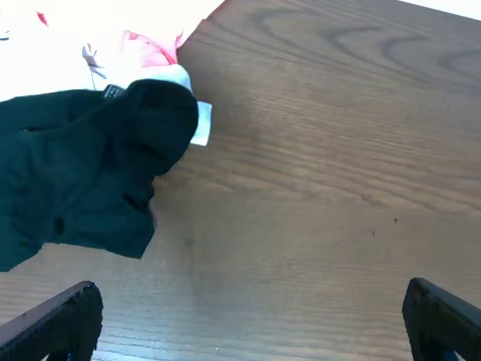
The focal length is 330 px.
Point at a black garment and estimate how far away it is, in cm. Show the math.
Position in the image: (44, 163)
Endpoints: (47, 94), (66, 243)
Apparent size = √((66 − 47)² + (243 − 94)²) = 150 px
Physical size ≈ 14.6 cm
Depth = focal length × physical size ÷ apparent size = 330 × 14.6 ÷ 150 = 32.1 cm
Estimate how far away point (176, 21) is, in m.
0.41
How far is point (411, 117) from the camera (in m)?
0.47
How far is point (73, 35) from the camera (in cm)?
35.3
